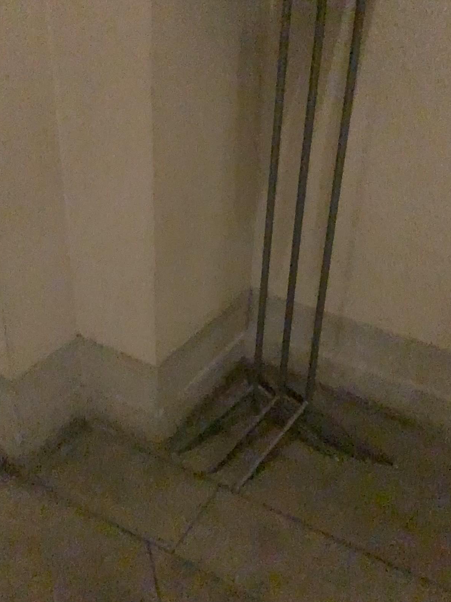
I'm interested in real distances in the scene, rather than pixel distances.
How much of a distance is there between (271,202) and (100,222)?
1.96 feet

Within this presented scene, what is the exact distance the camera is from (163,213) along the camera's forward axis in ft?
5.22

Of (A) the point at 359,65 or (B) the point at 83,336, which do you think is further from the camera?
(B) the point at 83,336

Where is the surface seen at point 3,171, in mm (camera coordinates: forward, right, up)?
(1462, -539, 315)

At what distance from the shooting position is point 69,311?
1872 millimetres

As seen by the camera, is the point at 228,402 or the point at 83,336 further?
the point at 228,402

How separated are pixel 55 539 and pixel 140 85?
1188mm

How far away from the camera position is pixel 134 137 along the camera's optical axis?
147 cm

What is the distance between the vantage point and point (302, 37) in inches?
60.7

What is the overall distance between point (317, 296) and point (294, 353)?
0.46 metres

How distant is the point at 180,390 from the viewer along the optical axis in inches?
78.5

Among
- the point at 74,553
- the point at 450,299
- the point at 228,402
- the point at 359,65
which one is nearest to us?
the point at 74,553

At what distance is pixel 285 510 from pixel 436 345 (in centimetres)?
72

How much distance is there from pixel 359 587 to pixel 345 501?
27 centimetres

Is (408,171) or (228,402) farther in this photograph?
(228,402)

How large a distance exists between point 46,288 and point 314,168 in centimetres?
91

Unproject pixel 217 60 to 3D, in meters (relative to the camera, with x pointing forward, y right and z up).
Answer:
(1.61, -0.02, 0.65)

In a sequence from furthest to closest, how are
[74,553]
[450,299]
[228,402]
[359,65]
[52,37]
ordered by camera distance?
[228,402] → [450,299] → [359,65] → [74,553] → [52,37]

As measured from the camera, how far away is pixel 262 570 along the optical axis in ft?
5.19

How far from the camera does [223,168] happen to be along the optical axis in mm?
1824

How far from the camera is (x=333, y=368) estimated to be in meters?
2.19

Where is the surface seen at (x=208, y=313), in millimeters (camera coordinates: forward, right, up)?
(2049, -57, -43)

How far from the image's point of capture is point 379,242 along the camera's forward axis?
1.92 m
